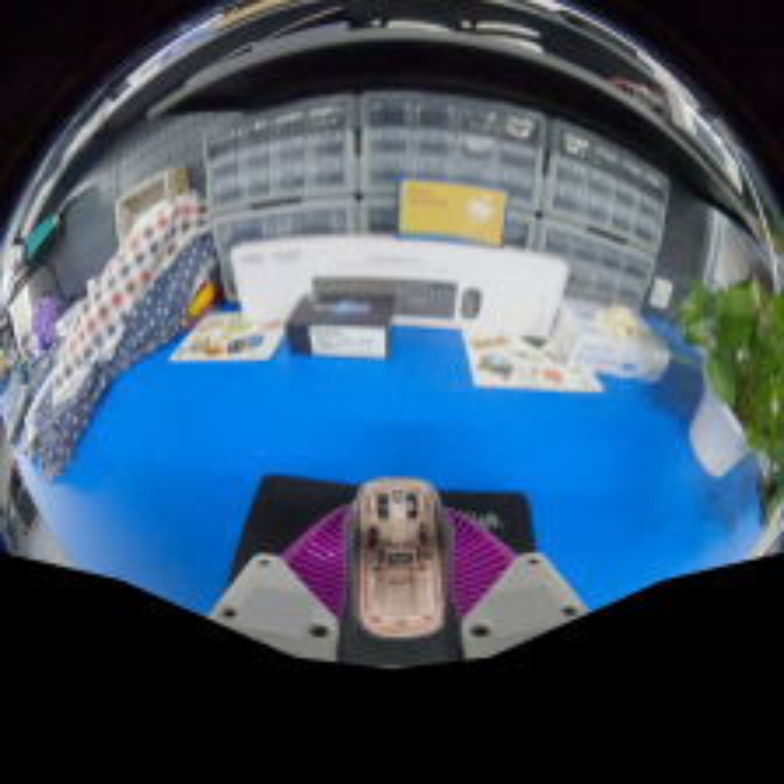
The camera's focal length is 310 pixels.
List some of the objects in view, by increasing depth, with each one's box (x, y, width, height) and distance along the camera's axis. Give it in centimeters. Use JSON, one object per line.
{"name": "black mouse pad", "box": [228, 476, 308, 108], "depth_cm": 25.2}
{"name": "yellow box", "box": [399, 178, 109, 67], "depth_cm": 35.7}
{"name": "white tissue pack", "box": [550, 301, 118, 81], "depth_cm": 37.1}
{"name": "black small box", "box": [287, 294, 109, 66], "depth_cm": 39.3}
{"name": "sticker sheet", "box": [462, 329, 140, 63], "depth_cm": 42.7}
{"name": "clear plastic drawer cabinet", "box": [360, 196, 176, 52], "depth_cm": 42.8}
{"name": "clear plastic drawer cabinet", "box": [214, 200, 143, 101], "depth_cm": 43.0}
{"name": "white keyboard box", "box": [231, 238, 339, 102], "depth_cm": 43.4}
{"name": "sticker sheet", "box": [172, 312, 112, 48], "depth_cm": 47.9}

